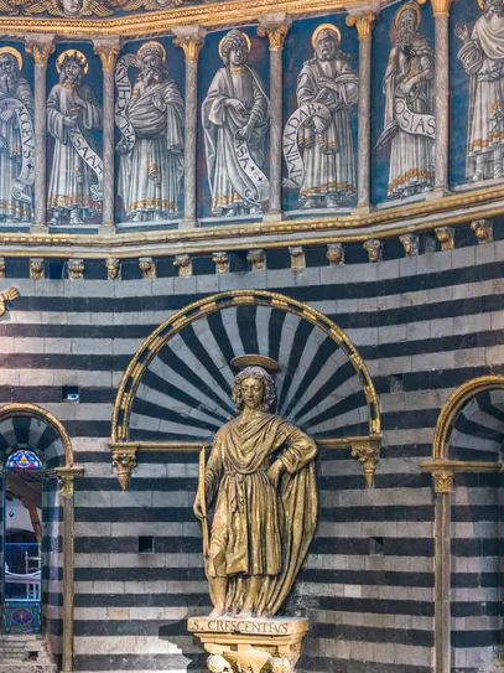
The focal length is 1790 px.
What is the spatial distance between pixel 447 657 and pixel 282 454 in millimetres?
2818

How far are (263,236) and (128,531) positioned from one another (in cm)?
368

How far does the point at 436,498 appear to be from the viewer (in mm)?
18833

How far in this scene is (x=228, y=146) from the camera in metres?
20.6

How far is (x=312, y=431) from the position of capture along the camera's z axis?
20.0 metres

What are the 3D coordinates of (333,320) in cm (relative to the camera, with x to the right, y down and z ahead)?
(91, -18, 1987)

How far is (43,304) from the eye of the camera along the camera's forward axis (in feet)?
67.9

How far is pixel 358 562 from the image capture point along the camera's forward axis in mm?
19475

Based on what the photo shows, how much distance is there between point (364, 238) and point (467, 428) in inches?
95.9

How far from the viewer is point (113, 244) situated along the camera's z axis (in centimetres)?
2073

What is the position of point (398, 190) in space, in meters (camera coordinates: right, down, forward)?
(1.60, -1.60, 19.61)

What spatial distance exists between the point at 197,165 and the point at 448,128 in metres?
3.21

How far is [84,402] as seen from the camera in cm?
2054

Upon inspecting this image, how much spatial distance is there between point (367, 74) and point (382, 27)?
0.57 m

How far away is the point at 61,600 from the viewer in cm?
2034

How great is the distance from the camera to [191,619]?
19339 mm

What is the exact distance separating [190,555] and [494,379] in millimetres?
4323

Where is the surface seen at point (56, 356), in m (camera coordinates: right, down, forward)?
(-2.25, 0.23, 20.62)
